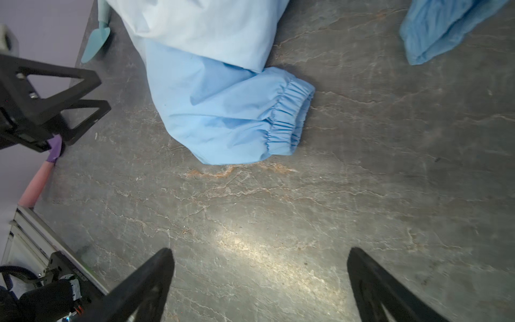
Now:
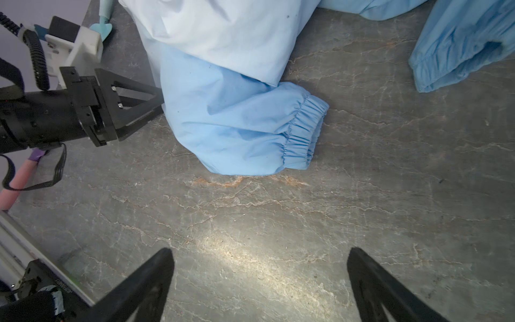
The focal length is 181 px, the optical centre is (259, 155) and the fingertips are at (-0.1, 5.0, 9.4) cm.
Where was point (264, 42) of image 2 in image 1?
[241, 27]
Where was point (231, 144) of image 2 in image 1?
[217, 134]
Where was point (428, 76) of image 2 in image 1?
[418, 45]
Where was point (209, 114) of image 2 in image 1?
[192, 104]
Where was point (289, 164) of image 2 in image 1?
[274, 150]
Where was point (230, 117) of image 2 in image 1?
[212, 106]
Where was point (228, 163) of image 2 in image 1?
[214, 153]
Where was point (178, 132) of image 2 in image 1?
[168, 126]
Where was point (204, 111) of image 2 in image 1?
[187, 102]
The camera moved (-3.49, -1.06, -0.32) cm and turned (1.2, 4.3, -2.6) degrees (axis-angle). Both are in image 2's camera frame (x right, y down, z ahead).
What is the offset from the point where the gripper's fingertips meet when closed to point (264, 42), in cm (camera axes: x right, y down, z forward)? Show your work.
In image 1: (241, 27)
Lens distortion: small
Corrected for the turn = (241, 27) rotated by (-1.2, -4.3, 2.6) degrees = (233, 30)
Shift in x = 233 - 264 = -31 px
Pixels from centre = 233 - 259 = -26 px
Depth = (focal length × move right - pixels from centre × move ahead) / shift = (181 × (-3.49) - (-26) × (-0.32)) / (-31) = (-631.69 - 8.32) / (-31) = -640.01 / (-31) = 20.6 cm
Right of the camera ≈ 0.6 cm
Down from the camera ≈ -12.1 cm
From the fingertips = (right, down, depth) - fingertips = (0.6, -12.1, 20.6) - (-0.1, 5.0, 9.4) = (0.7, -17.1, 11.2) cm
Between the fingers? no
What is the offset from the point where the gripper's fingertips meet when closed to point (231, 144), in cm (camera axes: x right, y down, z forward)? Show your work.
In image 1: (217, 134)
Lens distortion: small
Corrected for the turn = (217, 134) rotated by (-1.2, -4.3, 2.6) degrees = (203, 135)
Shift in x = 203 - 231 = -28 px
Pixels from centre = 203 - 259 = -56 px
Depth = (focal length × move right - pixels from centre × move ahead) / shift = (181 × (-3.49) - (-56) × (-0.32)) / (-28) = (-631.69 - 17.92) / (-28) = -649.61 / (-28) = 23.2 cm
Right of the camera = (x - centre x) × depth / focal length = (231 - 259) × 23.2 / 181 = -3.6 cm
Down from the camera = (y - centre y) × depth / focal length = (144 - 155) × 23.2 / 181 = -1.4 cm
From the fingertips = (right, down, depth) - fingertips = (-3.6, -1.4, 23.2) - (-0.1, 5.0, 9.4) = (-3.5, -6.4, 13.8) cm
Between the fingers? no
